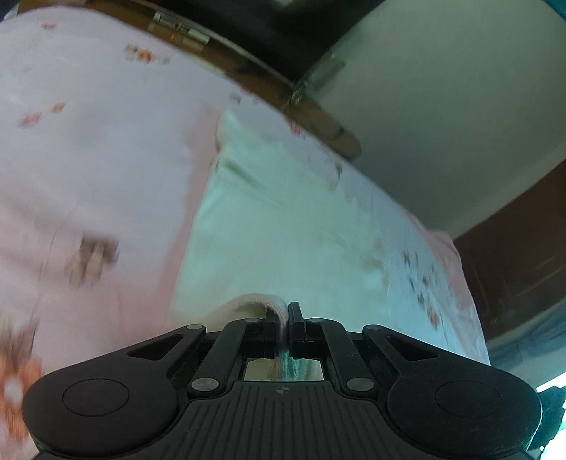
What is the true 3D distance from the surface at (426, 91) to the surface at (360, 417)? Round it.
151 centimeters

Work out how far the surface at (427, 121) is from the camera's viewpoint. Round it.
120 centimeters

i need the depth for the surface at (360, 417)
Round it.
5 centimeters

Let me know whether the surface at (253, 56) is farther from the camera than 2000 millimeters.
no

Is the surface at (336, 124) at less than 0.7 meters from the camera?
no

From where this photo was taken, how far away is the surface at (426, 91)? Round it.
107 centimeters

